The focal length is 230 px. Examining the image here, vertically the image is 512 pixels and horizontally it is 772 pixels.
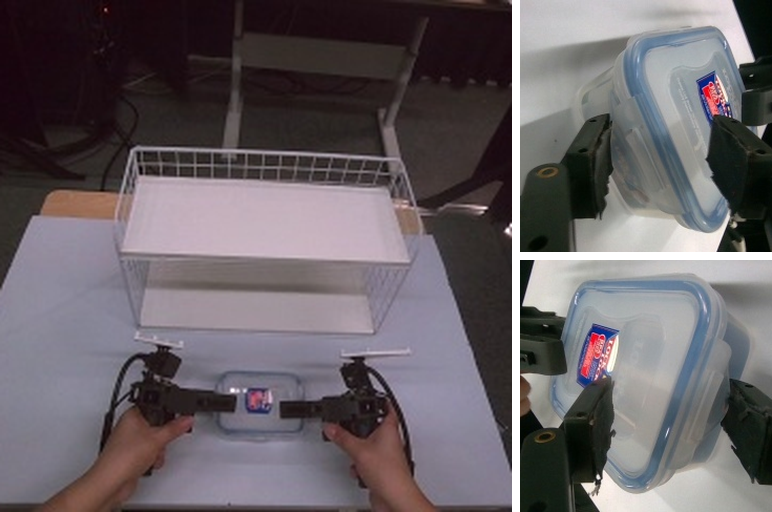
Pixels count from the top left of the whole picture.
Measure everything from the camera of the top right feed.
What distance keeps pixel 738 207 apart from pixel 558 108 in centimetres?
9.0

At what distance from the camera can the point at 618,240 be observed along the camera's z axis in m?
0.121

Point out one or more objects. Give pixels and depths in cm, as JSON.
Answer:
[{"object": "container", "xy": [669, 95], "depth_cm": 9.8}]

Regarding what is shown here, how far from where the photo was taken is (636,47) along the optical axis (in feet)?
0.287

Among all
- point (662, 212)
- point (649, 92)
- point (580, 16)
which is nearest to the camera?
point (649, 92)

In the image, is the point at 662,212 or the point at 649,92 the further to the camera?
the point at 662,212

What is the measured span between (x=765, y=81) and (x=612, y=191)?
0.171m

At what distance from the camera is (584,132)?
0.079 metres

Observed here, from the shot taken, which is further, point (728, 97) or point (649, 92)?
point (728, 97)

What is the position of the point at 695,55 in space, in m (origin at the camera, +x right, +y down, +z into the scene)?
(0.027, -0.039, 0.125)

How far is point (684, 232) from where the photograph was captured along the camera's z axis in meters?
0.165

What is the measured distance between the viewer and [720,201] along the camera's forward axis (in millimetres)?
99

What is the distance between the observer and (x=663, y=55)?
0.101m

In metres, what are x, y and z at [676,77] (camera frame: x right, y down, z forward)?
(0.014, -0.022, 0.105)

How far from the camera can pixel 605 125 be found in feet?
0.281

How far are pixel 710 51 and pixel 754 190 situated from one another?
0.315ft

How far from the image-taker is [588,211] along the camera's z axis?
0.071 meters
